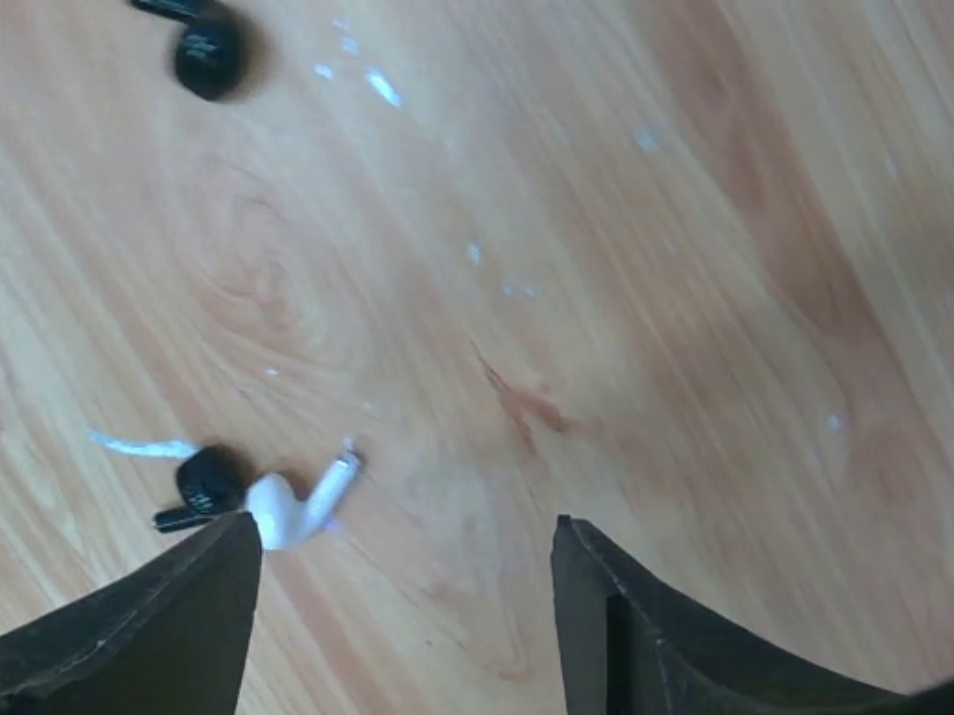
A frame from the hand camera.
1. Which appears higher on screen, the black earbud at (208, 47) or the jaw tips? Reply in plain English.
In the photo, the black earbud at (208, 47) appears higher than the jaw tips.
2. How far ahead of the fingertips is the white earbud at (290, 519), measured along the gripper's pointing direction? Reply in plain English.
Roughly 26 millimeters.
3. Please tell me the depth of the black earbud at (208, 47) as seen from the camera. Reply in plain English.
Depth: 160 millimeters.
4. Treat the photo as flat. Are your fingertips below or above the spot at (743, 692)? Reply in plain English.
The fingertips appear above the spot at (743, 692) in the photo.
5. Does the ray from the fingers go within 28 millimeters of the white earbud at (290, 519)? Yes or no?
No.
